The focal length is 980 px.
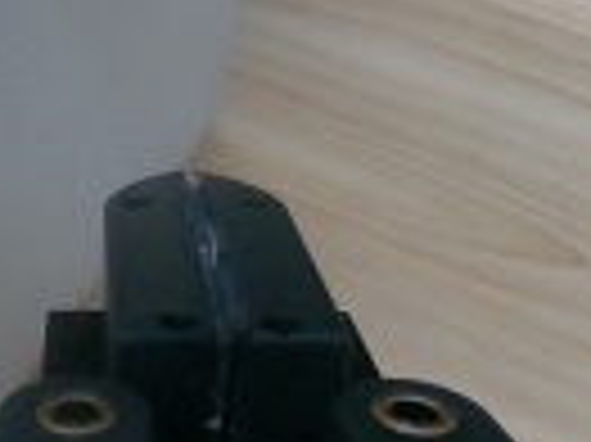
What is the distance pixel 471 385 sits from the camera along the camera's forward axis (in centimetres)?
17.6

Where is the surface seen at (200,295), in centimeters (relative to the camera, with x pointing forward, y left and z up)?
(8.5, 0.8, -0.6)

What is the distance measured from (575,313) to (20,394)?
13.7 centimetres

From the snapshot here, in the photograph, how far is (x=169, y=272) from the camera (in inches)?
3.49

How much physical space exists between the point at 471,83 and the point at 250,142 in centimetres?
5.7

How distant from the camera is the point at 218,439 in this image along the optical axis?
81mm

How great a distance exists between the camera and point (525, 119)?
23.1cm

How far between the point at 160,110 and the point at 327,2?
3.93 inches

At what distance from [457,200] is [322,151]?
1.14 inches

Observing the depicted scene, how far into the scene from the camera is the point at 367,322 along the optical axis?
18.2 centimetres

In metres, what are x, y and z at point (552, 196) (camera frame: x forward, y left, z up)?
(0.213, -0.050, 0.005)

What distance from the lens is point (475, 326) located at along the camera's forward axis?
0.609 feet

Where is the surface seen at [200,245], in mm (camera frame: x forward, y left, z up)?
(94, 9, -2)

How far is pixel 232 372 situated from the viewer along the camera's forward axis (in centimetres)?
8.0

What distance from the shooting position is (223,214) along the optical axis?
0.101 meters

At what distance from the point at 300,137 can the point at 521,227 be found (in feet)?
0.157

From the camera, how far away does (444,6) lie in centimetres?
25.9
